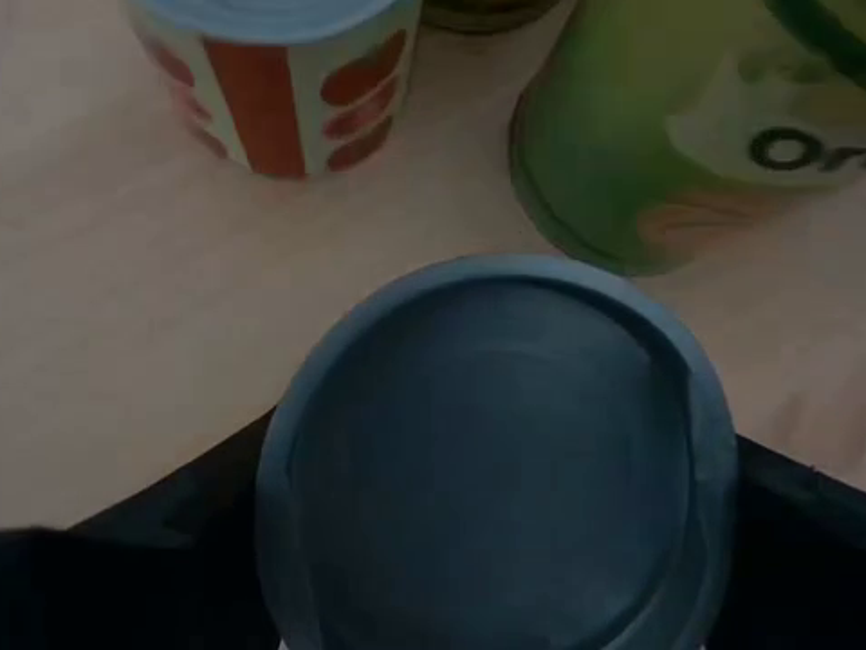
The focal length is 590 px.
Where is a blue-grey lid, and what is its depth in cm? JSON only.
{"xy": [497, 466], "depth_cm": 8.6}
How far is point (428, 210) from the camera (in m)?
0.300
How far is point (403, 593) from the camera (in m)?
0.084
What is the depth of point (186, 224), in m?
0.276
